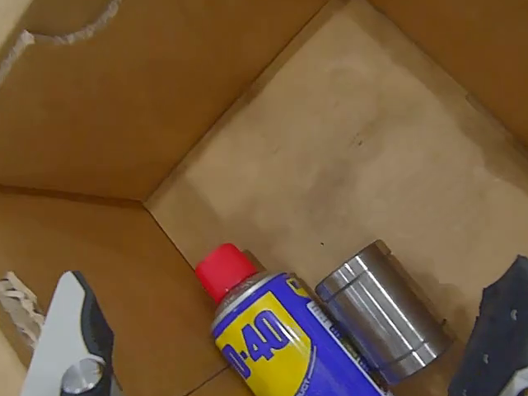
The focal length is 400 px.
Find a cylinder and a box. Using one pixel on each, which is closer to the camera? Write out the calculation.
Cylinder: pixel (371, 298), depth ≈ 21.4 cm
Box: pixel (133, 53), depth ≈ 18.5 cm
Compare the depths: 18.5 < 21.4
Closer to the camera: box
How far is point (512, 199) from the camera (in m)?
0.232
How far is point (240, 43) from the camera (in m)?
0.229
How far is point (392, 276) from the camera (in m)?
0.216
